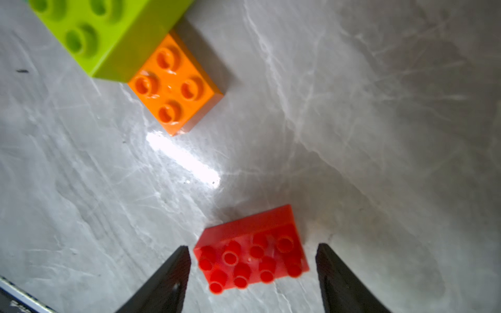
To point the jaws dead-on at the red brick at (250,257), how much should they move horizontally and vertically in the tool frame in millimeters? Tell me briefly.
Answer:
Just 0 mm right and 2 mm down.
